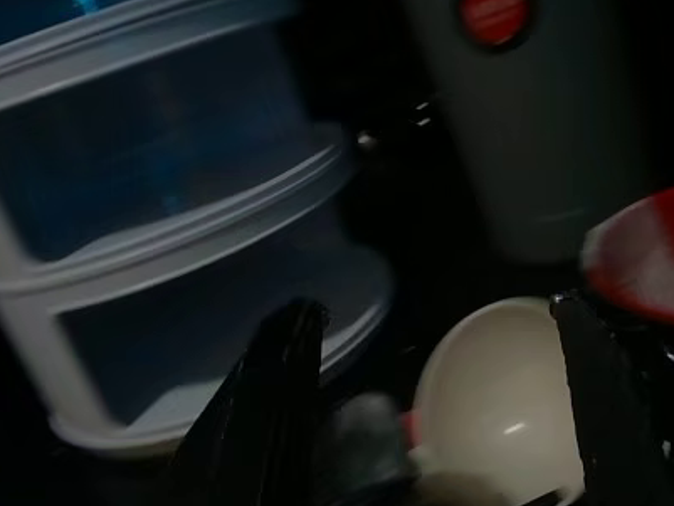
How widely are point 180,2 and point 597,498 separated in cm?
29.5

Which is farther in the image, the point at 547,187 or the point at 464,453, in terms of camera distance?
the point at 547,187

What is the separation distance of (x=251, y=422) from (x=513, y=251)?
380 millimetres

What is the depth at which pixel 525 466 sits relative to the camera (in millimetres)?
227

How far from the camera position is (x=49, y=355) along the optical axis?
373 millimetres

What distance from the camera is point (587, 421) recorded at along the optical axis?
0.092 metres

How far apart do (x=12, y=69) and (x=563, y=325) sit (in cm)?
28.7

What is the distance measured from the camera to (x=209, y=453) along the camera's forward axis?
75 millimetres

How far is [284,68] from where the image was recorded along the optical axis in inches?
19.25

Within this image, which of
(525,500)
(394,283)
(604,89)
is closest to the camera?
(525,500)

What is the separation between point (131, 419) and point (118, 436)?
0.43 inches

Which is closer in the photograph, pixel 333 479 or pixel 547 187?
pixel 333 479

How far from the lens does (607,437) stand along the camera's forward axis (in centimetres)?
8.4

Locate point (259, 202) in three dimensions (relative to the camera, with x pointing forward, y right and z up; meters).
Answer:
(0.348, -0.039, 0.026)

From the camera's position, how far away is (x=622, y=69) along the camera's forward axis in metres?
0.384

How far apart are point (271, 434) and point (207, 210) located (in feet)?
0.919

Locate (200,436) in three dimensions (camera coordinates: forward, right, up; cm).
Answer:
(7.9, -1.5, -2.1)

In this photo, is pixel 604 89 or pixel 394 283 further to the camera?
pixel 394 283

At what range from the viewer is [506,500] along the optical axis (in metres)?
0.225

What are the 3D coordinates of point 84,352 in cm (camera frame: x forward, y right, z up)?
(36.9, -13.2, -5.2)

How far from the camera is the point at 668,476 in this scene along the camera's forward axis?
6.8 centimetres

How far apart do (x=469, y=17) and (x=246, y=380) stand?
0.332 meters

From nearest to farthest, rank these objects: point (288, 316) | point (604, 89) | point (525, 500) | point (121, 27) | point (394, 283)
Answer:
point (288, 316)
point (525, 500)
point (121, 27)
point (604, 89)
point (394, 283)
